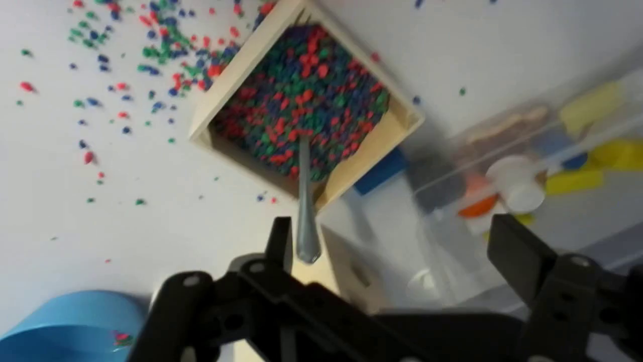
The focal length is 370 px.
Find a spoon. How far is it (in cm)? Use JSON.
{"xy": [306, 211], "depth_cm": 32.5}
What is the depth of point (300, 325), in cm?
8.9
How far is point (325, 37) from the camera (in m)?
0.261
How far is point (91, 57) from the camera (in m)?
0.281
